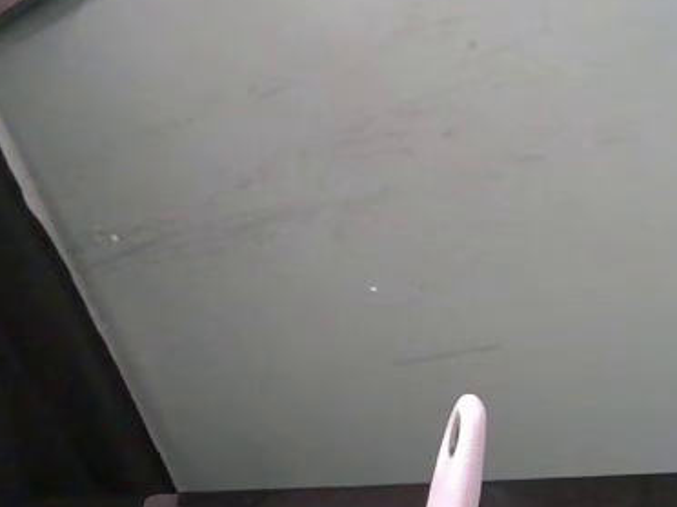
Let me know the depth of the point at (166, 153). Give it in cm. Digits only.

83

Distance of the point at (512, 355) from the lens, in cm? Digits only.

77

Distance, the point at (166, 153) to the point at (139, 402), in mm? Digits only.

383

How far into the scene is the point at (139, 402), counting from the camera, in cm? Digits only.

101

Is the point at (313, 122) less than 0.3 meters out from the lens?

No.

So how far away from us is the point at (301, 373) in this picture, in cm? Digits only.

88

